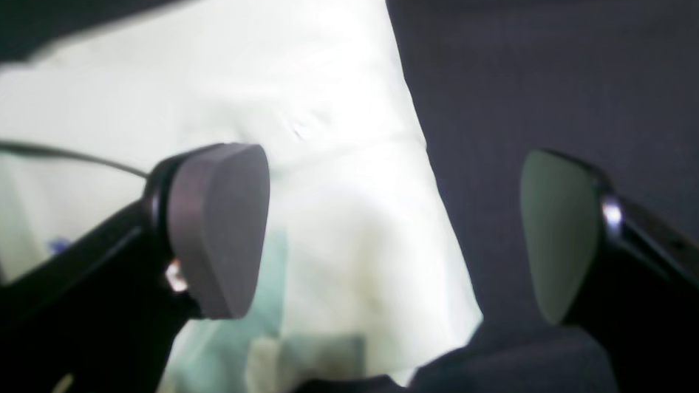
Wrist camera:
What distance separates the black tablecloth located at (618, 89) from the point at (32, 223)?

Around 34.7 cm.

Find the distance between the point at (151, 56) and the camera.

Around 23.0 cm.

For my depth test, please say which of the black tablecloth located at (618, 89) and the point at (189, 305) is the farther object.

The black tablecloth located at (618, 89).

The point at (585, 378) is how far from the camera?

Around 23.5 cm.

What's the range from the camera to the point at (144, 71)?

Around 22.9 cm.

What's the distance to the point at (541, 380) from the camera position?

Around 23.3 cm.

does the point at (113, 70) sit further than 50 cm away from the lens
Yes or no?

No.

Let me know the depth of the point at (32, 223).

Around 21.6 cm.

